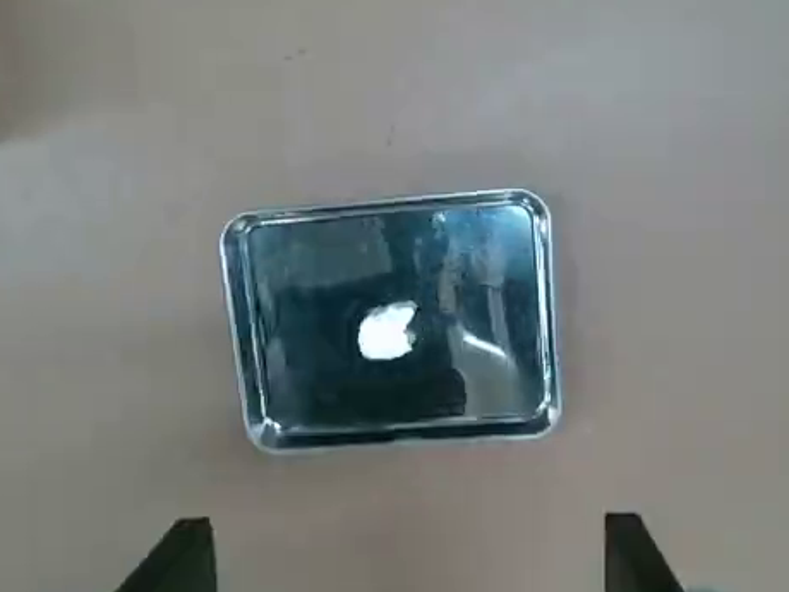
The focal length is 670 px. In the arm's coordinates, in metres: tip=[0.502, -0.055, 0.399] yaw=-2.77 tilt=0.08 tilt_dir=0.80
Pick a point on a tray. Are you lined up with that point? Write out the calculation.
Tray: pixel (391, 318)
Spot straight below the gripper: (476, 282)
Error right in the image ≈ -0.071 m
Error up in the image ≈ -0.030 m
Image right, in the arm's axes = (cos(yaw), sin(yaw)) = (cos(-2.77), sin(-2.77)) = (-0.932, -0.363)
Image up, in the arm's axes = (-sin(yaw), cos(yaw)) = (0.363, -0.932)
Move = error right × image right + error up × image up = -0.071 × (-0.932, -0.363) + (-0.030) × (0.363, -0.932) = (0.055, 0.054) m
New position = tip + move = (0.502, -0.055) + (0.055, 0.054) = (0.557, -0.001) m
Distance to move = √(0.055² + 0.054²) = 0.077 m
Lined up (within 0.02 m)? 0.077 ≥ 0.02, so no
